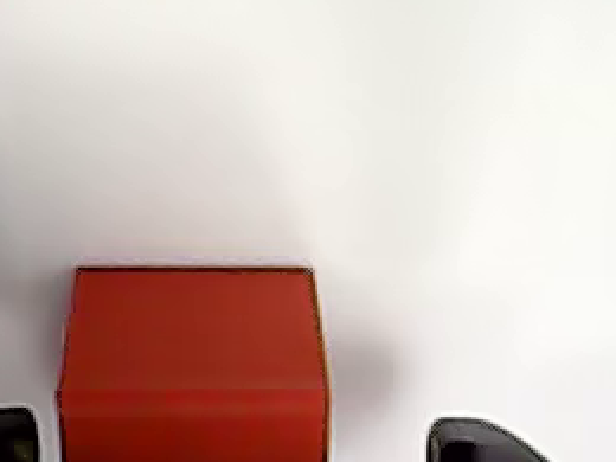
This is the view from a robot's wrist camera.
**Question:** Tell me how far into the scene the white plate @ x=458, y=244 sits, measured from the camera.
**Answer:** I can't tell, because I don't see any white plate.

